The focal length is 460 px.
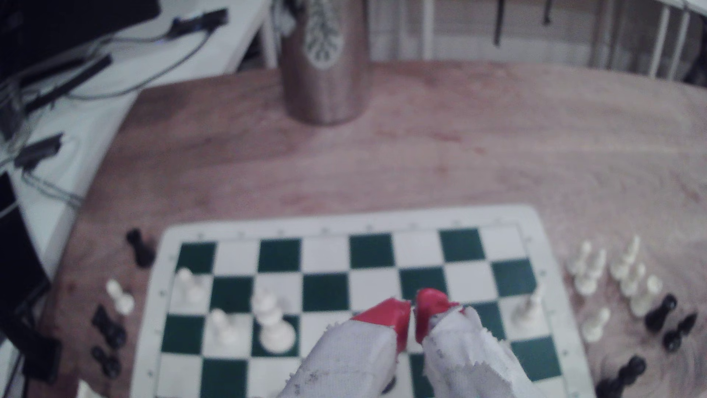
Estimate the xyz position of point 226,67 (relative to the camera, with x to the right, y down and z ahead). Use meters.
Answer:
(-0.199, -0.194, 0.570)

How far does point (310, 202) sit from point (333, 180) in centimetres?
3.4

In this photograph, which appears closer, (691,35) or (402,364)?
(402,364)

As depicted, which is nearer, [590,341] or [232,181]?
[590,341]

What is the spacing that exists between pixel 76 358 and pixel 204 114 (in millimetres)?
318

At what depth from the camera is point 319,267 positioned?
0.346 m

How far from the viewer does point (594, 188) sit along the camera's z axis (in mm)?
408

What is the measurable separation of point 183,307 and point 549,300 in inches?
11.11

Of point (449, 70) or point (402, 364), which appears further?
point (449, 70)

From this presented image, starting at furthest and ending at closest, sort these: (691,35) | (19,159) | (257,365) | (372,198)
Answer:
(691,35) > (19,159) > (372,198) > (257,365)

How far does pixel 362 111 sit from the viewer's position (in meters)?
0.478

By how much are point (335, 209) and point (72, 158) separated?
35.3 cm

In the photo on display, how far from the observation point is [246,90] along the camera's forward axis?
1.695 feet

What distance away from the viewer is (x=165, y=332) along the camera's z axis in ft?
0.981

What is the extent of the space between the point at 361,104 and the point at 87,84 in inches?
18.75

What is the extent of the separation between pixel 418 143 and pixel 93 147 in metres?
0.391

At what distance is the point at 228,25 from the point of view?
675 mm

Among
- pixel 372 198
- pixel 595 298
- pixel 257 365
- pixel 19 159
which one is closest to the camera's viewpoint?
pixel 257 365

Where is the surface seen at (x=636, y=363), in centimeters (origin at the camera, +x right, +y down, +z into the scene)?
(17.0, 10.0, 22.7)

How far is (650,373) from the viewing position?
269 millimetres

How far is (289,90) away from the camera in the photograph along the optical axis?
17.72 inches

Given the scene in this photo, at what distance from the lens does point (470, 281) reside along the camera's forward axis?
1.107 ft

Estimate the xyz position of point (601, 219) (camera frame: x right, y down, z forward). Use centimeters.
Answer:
(21.7, 1.1, 38.0)
